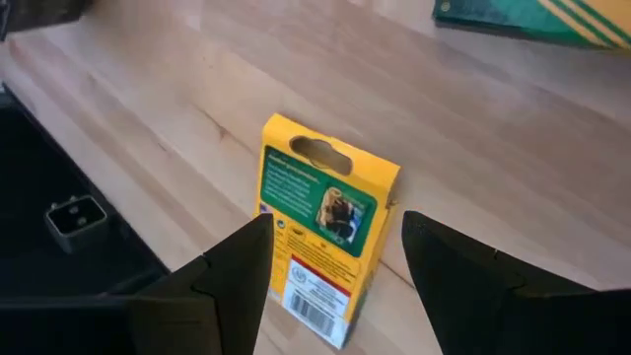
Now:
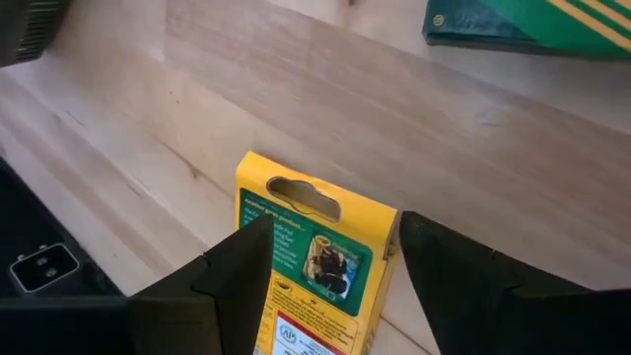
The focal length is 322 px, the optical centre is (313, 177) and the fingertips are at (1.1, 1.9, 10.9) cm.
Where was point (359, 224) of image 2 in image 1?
[367, 178]
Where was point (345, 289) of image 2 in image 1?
[351, 234]
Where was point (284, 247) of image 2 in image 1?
[301, 197]
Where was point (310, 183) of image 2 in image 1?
[327, 142]
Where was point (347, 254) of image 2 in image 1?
[355, 204]
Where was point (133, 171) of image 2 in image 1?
[164, 131]
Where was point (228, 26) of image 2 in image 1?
[262, 1]
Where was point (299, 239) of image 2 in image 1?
[314, 190]
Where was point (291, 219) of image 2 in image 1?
[308, 173]
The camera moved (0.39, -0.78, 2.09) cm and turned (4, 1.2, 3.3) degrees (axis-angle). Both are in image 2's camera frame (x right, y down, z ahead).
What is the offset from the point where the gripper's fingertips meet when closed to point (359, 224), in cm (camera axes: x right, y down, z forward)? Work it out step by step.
Match in image 1: (367, 178)
Lens distortion: small
With the camera's turn undone = (367, 178) rotated by (-4, -1.2, -3.3) degrees = (361, 198)
Disparity in y = 198 - 224 = -26 px
Pixels from centre = 198 - 177 = 21 px
Depth = (focal length * move down - pixels from centre * move ahead) / disparity = (322 * (-0.78) - 21 * 2.09) / (-26) = (-251.16 - 43.89) / (-26) = -295.05 / (-26) = 11.3 cm
Right of the camera = (x - centre x) * depth / focal length = (359 - 313) * 11.3 / 322 = 1.6 cm
Down from the camera = (y - centre y) * depth / focal length = (224 - 177) * 11.3 / 322 = 1.6 cm
From the fingertips = (right, down, depth) - fingertips = (1.6, 1.6, 11.3) - (1.1, 1.9, 10.9) = (0.5, -0.3, 0.4) cm
Would closing now pinch that exact spot? yes
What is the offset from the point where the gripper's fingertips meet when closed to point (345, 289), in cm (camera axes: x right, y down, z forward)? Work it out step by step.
Match in image 1: (351, 234)
Lens distortion: small
With the camera's turn undone = (351, 234) rotated by (-4, -1.2, -3.3) degrees = (349, 255)
Disparity in y = 255 - 289 = -34 px
Pixels from centre = 255 - 177 = 78 px
Depth = (focal length * move down - pixels from centre * move ahead) / disparity = (322 * (-0.78) - 78 * 2.09) / (-34) = (-251.16 - 163.02) / (-34) = -414.18 / (-34) = 12.2 cm
Right of the camera = (x - centre x) * depth / focal length = (345 - 313) * 12.2 / 322 = 1.2 cm
Down from the camera = (y - centre y) * depth / focal length = (289 - 177) * 12.2 / 322 = 4.2 cm
From the fingertips = (right, down, depth) - fingertips = (1.2, 4.2, 12.2) - (1.1, 1.9, 10.9) = (0.1, 2.3, 1.3) cm
Would closing now pinch that exact spot? no
